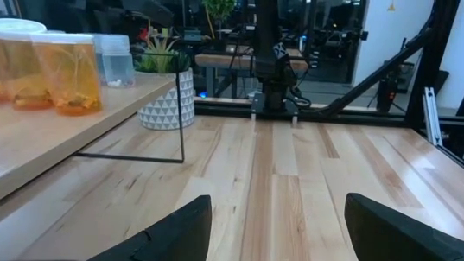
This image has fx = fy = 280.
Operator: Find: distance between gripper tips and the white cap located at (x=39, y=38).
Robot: 0.245 metres
